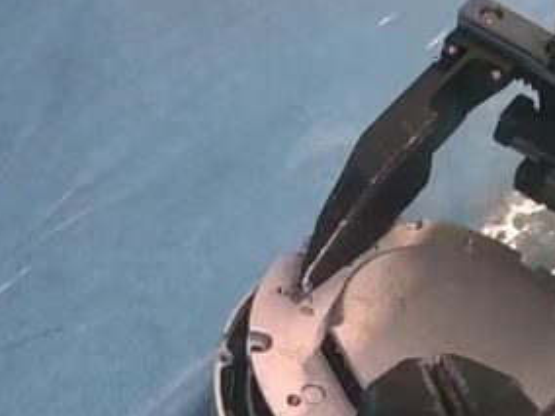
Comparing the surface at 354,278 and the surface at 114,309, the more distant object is the surface at 114,309.
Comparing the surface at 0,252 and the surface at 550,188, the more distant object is the surface at 0,252.
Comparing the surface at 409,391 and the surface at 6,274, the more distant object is the surface at 6,274.
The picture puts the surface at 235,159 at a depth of 27.8 centimeters.
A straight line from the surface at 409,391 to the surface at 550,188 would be 12.3 centimeters long.
